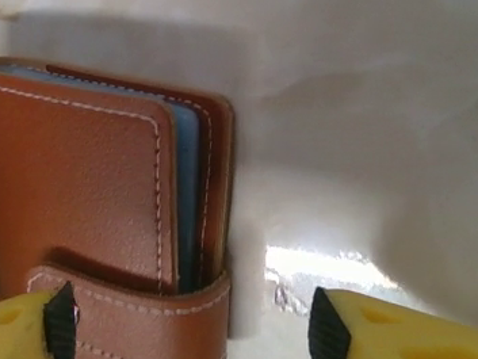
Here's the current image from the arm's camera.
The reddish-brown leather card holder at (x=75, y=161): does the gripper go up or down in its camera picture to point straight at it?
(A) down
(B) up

B

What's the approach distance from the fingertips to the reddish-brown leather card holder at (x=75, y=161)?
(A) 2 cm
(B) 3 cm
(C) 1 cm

B

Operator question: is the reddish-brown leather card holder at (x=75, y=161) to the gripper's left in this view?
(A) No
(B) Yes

B

